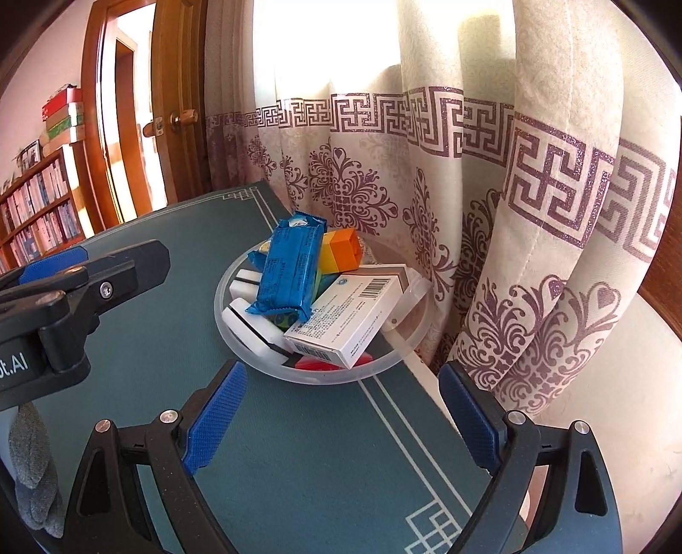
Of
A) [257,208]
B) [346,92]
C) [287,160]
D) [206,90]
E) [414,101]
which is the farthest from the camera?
[206,90]

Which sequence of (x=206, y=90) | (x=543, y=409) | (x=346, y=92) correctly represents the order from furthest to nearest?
(x=206, y=90) > (x=346, y=92) > (x=543, y=409)

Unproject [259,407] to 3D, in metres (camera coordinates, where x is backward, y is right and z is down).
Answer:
(-0.199, -0.069, 0.101)

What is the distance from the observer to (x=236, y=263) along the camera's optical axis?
0.293m

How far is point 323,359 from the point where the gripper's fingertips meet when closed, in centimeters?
5.9

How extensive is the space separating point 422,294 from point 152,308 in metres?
0.329

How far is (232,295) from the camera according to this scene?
244 millimetres

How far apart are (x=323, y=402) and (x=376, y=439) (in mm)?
55

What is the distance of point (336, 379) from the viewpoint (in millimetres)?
189

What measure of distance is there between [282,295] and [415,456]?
6.57 inches

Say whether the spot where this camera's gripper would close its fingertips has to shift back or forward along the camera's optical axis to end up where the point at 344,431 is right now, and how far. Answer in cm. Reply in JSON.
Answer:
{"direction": "forward", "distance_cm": 5.7}

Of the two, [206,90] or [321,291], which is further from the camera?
[206,90]

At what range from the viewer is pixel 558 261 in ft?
0.325

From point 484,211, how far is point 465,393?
0.161 m

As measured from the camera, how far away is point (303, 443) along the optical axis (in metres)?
0.178

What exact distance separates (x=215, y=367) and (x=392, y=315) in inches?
7.24

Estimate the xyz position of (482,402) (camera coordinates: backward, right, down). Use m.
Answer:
(-0.074, 0.048, 0.039)

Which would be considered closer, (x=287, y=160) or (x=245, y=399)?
(x=245, y=399)

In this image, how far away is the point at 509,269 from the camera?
0.415ft

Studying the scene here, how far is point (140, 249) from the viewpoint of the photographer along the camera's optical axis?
7.8cm

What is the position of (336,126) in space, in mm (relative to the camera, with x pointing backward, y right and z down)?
(-269, -6, -191)

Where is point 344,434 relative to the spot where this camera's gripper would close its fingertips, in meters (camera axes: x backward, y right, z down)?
(-0.055, 0.002, 0.078)

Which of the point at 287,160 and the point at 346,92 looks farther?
the point at 287,160

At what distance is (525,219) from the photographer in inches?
4.14

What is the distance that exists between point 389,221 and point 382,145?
9.8cm

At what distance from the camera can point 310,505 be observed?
0.458ft

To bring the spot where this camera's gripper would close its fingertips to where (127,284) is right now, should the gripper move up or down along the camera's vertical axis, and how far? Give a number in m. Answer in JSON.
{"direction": "up", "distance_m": 0.038}
